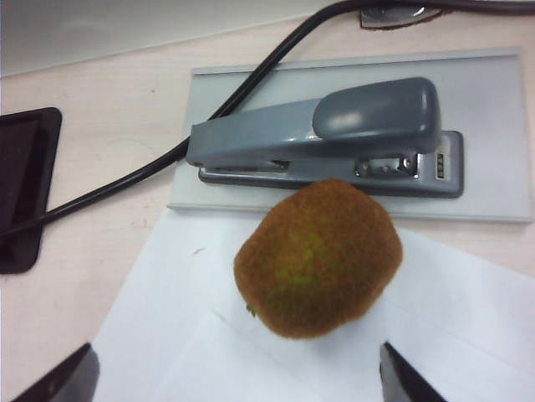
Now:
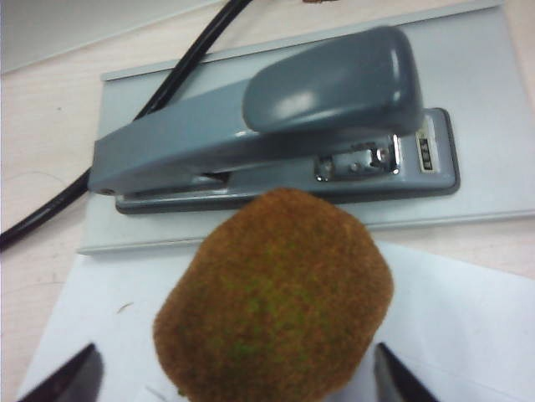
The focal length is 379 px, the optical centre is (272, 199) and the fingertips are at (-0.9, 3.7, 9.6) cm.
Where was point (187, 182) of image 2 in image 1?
[258, 164]
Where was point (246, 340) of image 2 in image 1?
[302, 275]
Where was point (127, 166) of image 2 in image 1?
[220, 148]
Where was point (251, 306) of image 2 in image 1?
[308, 254]
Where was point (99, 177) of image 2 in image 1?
[195, 153]
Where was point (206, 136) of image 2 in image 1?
[284, 135]
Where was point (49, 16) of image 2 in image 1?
[155, 16]
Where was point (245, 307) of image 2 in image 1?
[304, 254]
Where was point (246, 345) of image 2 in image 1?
[302, 278]
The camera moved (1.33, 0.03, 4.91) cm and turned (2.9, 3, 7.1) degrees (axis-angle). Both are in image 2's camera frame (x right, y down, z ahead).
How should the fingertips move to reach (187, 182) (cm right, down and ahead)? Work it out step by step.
In image 1: (258, 164)
Lens distortion: small
With the camera's turn undone = (258, 164) rotated by (-2.9, -3, -7.1) degrees = (235, 186)
Disparity in x = 235 - 187 = 48 px
Pixels from centre = 235 - 272 = -37 px
Depth = (focal length * move right - pixels from centre * move ahead) / disparity = (379 * 1.33 - (-37) * 4.91) / 48 = (504.07 - (-181.67)) / 48 = 685.74 / 48 = 14.3 cm
Right of the camera = (x - centre x) * depth / focal length = (187 - 272) * 14.3 / 379 = -3.2 cm
Down from the camera = (y - centre y) * depth / focal length = (182 - 199) * 14.3 / 379 = -0.6 cm
From the fingertips = (right, down, depth) - fingertips = (-3.2, -0.6, 14.3) - (-0.9, 3.7, 9.6) = (-2.3, -4.3, 4.7) cm
Would closing now pinch that exact spot? no
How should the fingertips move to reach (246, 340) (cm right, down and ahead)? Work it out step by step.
In image 1: (302, 275)
Lens distortion: small
With the camera's turn undone = (302, 275) rotated by (-2.9, -3, -7.1) degrees = (293, 292)
Disparity in y = 292 - 340 = -48 px
Pixels from centre = 292 - 199 = 93 px
Depth = (focal length * move down - pixels from centre * move ahead) / disparity = (379 * 0.03 - 93 * 4.91) / (-48) = (11.37 - 456.63) / (-48) = -445.26 / (-48) = 9.3 cm
Right of the camera = (x - centre x) * depth / focal length = (246 - 272) * 9.3 / 379 = -0.6 cm
Down from the camera = (y - centre y) * depth / focal length = (340 - 199) * 9.3 / 379 = 3.5 cm
From the fingertips = (right, down, depth) - fingertips = (-0.6, 3.5, 9.3) - (-0.9, 3.7, 9.6) = (0.3, -0.2, -0.3) cm
Would closing now pinch that exact spot? yes
